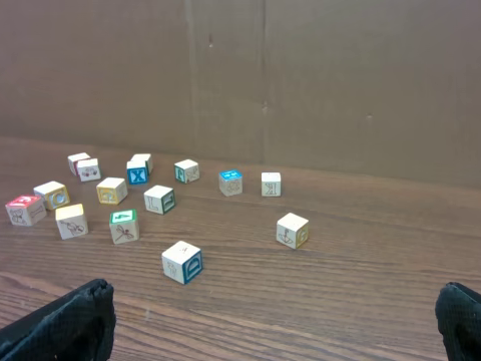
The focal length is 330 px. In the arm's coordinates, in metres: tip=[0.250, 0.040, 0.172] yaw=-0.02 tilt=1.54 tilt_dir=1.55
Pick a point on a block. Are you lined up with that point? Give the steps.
Block: pixel (181, 260)
Where the gripper would land if lowered straight down: below the picture
Error right in the picture: about -0.102 m
Error up in the picture: about 0.198 m
Picture right, in the arm's axes = (cos(yaw), sin(yaw)) = (cos(-0.02), sin(-0.02)) = (1.000, -0.020)
Picture up, in the arm's axes = (-sin(yaw), cos(yaw)) = (0.020, 1.000)
Move = error right * picture right + error up * picture up = -0.102 * (1.000, -0.020) + 0.198 * (0.020, 1.000) = (-0.098, 0.200) m
Target = tip + move = (0.250, 0.040) + (-0.098, 0.200) = (0.152, 0.240) m
Length of the move = sqrt((-0.098)^2 + 0.200^2) = 0.223 m
Lined up (within 0.02 m)? 0.223 >= 0.02, so no
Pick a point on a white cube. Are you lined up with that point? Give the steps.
White cube: pixel (70, 215)
Where the gripper would land if lowered straight down: below the picture
Error right in the picture: about -0.266 m
Error up in the picture: about 0.276 m
Picture right, in the arm's axes = (cos(yaw), sin(yaw)) = (cos(-0.02), sin(-0.02)) = (1.000, -0.020)
Picture up, in the arm's axes = (-sin(yaw), cos(yaw)) = (0.020, 1.000)
Move = error right * picture right + error up * picture up = -0.266 * (1.000, -0.020) + 0.276 * (0.020, 1.000) = (-0.260, 0.281) m
Target = tip + move = (0.250, 0.040) + (-0.260, 0.281) = (-0.010, 0.321) m
Length of the move = sqrt((-0.260)^2 + 0.281^2) = 0.383 m
Lined up (within 0.02 m)? 0.383 >= 0.02, so no
